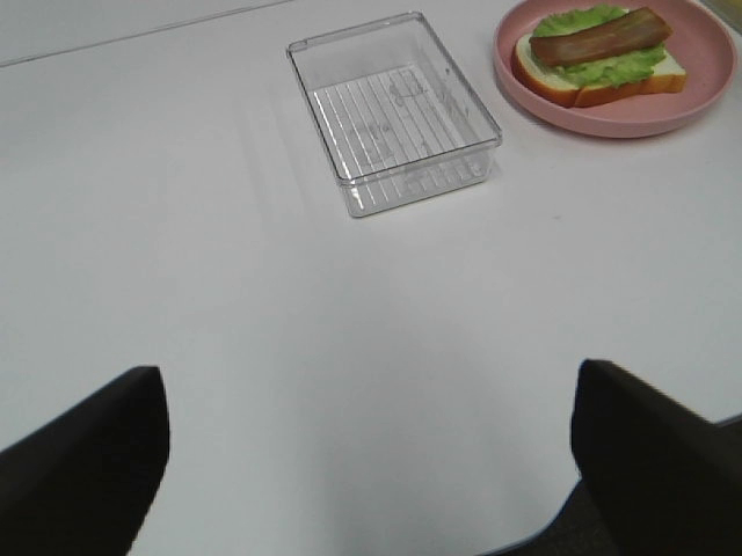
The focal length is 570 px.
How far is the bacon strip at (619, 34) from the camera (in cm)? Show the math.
Real size ≈ 12.2 cm
Edges: (537, 56), (665, 22)
Apparent size = √((665 - 537)² + (56 - 22)²) = 132 px
Distance from the camera = focal length × real size / apparent size = 570 × 12.2 / 132 = 52.7 cm
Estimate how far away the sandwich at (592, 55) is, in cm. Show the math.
Real size ≈ 13.3 cm
Edges: (513, 68), (663, 44)
Apparent size = √((663 - 513)² + (68 - 44)²) = 152 px
Distance from the camera = focal length × real size / apparent size = 570 × 13.3 / 152 = 49.9 cm
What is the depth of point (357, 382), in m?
0.38
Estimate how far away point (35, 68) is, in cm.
61.5
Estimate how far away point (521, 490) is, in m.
0.33
